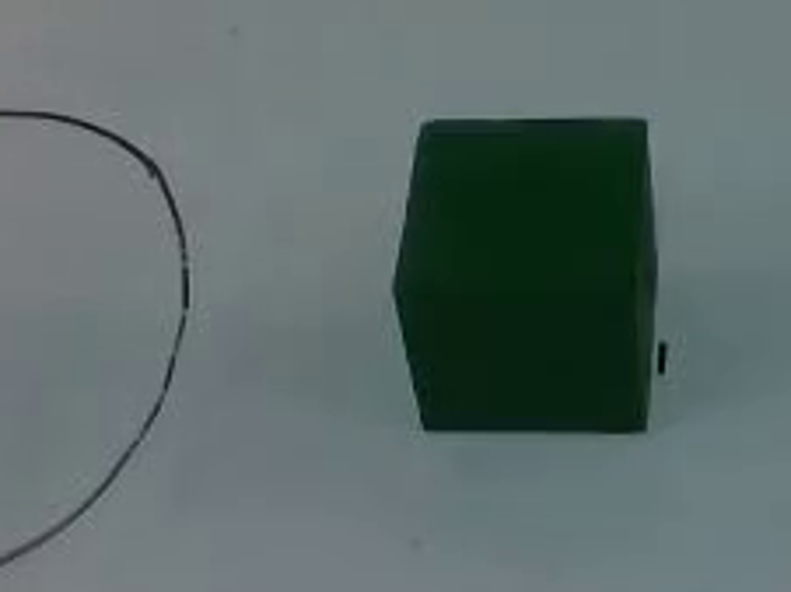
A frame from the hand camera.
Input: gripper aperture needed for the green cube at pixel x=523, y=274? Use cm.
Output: 5.2 cm.
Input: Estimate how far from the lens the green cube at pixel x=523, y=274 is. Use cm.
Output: 42.2 cm.
